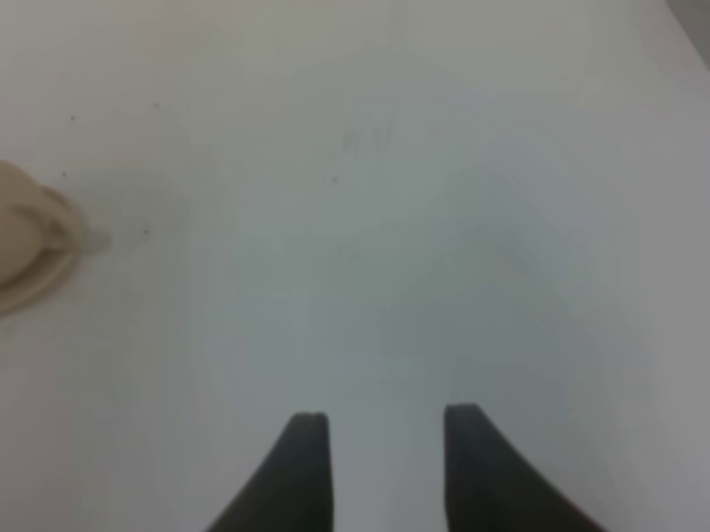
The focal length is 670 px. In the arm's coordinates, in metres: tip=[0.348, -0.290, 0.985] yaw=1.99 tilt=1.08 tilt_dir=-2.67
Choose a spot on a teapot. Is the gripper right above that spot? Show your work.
Teapot: at (23, 233)
Spot straight below the gripper: below the image
Offset right in the image ≈ -0.217 m
Offset up in the image ≈ 0.229 m
Image right, in the arm's axes = (cos(yaw), sin(yaw)) = (cos(1.99), sin(1.99)) = (-0.407, 0.913)
Image up, in the arm's axes = (-sin(yaw), cos(yaw)) = (-0.913, -0.407)
Move = offset right × image right + offset up × image up = -0.217 × (-0.407, 0.913) + 0.229 × (-0.913, -0.407) = (-0.121, -0.291) m
Goal = tip + move = (0.348, -0.290) + (-0.121, -0.291) = (0.227, -0.581) m
Distance to move = √((-0.121)² + (-0.291)²) = 0.315 m
Lined up (within 0.02 m)? 0.315 ≥ 0.02, so no
